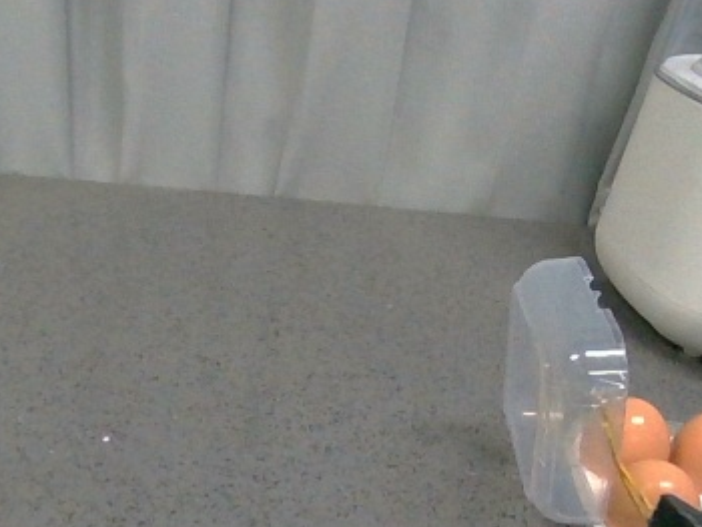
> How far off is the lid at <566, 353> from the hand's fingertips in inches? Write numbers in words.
ten inches
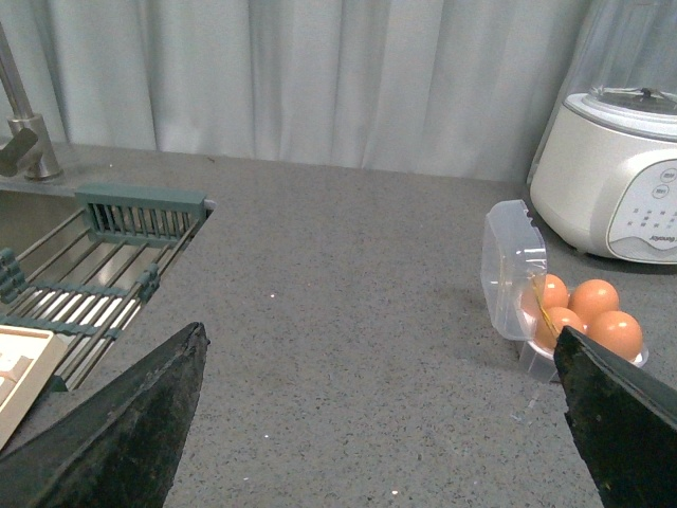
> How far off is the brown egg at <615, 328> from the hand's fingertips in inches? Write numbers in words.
thirteen inches
